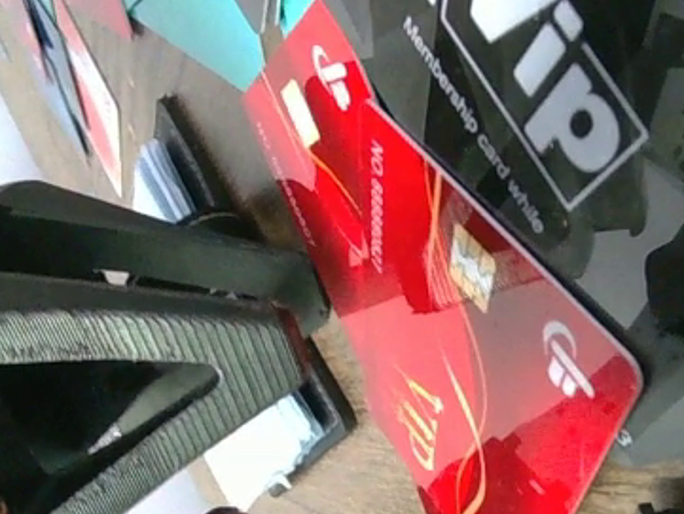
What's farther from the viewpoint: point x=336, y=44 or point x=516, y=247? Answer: Point x=336, y=44.
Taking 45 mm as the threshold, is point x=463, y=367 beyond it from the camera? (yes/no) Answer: Yes.
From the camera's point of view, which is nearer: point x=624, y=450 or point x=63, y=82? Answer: Point x=624, y=450.
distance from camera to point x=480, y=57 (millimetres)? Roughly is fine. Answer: 77 mm.
